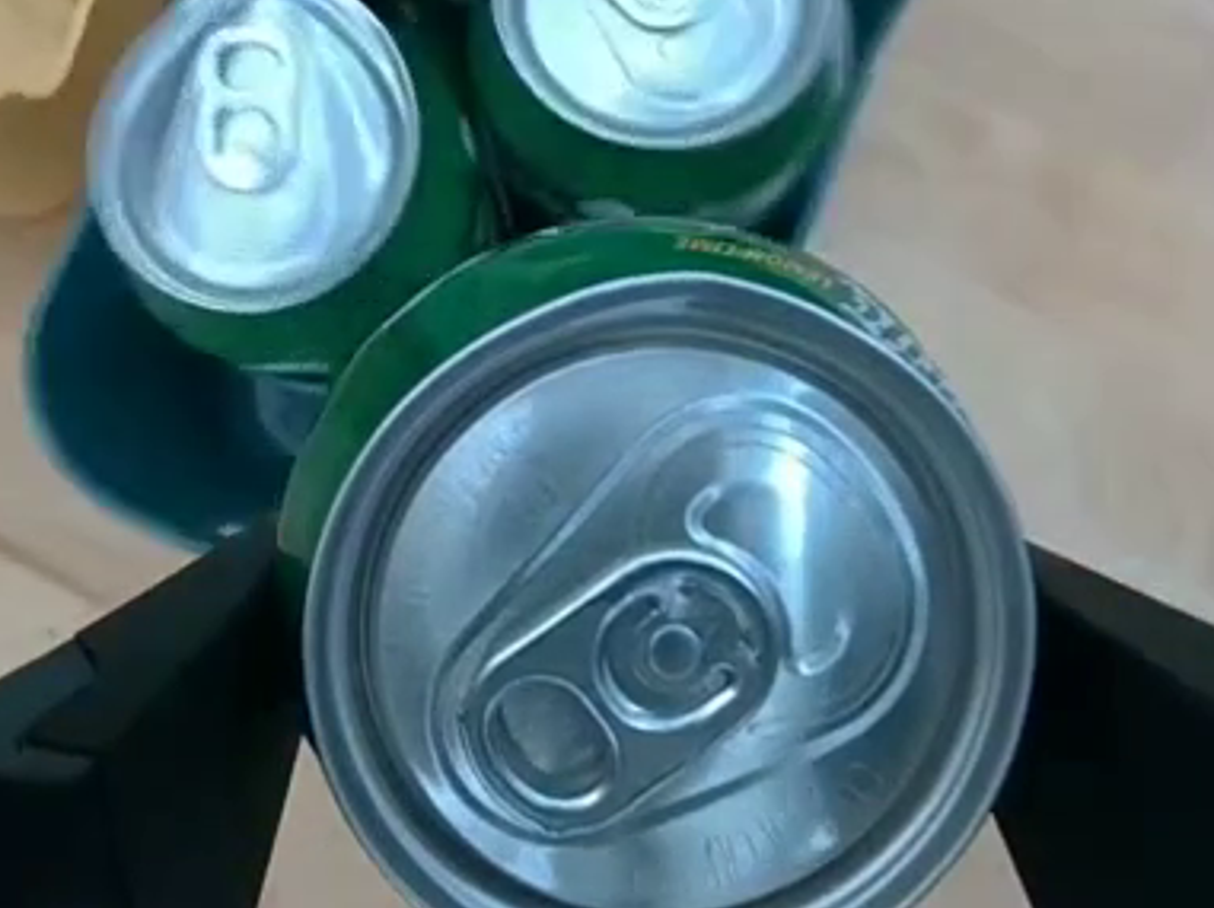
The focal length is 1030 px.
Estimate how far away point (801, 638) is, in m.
0.08
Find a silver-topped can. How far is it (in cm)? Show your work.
Pixel: (648, 514)
Edges: (310, 579), (1027, 579)
Size in the image = 1027 − 310 = 717 px
Actual size ≈ 5.6 cm
Distance from the camera = focal length × actual size ÷ size in the image = 1030 × 5.6 ÷ 717 = 8.0 cm
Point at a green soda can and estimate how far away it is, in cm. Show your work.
Pixel: (664, 20)
Edges: (476, 18), (849, 32)
Size in the image = √((849 − 476)² + (32 − 18)²) = 373 px
Actual size ≈ 6.2 cm
Distance from the camera = focal length × actual size ÷ size in the image = 1030 × 6.2 ÷ 373 = 17.1 cm
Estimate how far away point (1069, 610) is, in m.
0.08
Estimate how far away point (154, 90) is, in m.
0.17
